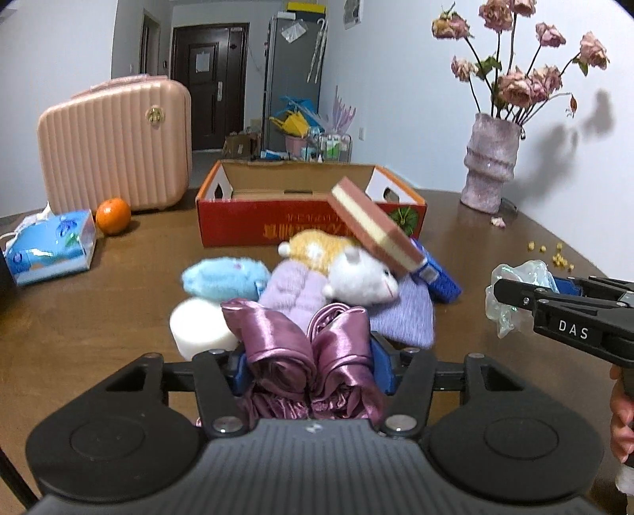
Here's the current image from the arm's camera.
Operator: Compute the depth of the bag at (529, 272) in camera coordinates. Measure in cm. Roughly is fine. Use a full sentence.
Robot: The bag at (529, 272) is at a depth of 19 cm.
Operator: What's the camera's distance to the pink case at (115, 145)? Measure in cm. Roughly is fine. Use a full sentence.
Robot: Relative to the camera, the pink case at (115, 145) sits at a depth of 39 cm.
Operator: Tell me the distance from the viewpoint to the lilac towel at (293, 291). Measure in cm. Roughly is fine. Use a full sentence.
Robot: The depth of the lilac towel at (293, 291) is 26 cm.
Operator: So how far away from us is the pink layered sponge at (374, 226) in this picture? Measure in cm. Roughly is fine. Use a full sentence.
Robot: Relative to the camera, the pink layered sponge at (374, 226) sits at a depth of 25 cm.
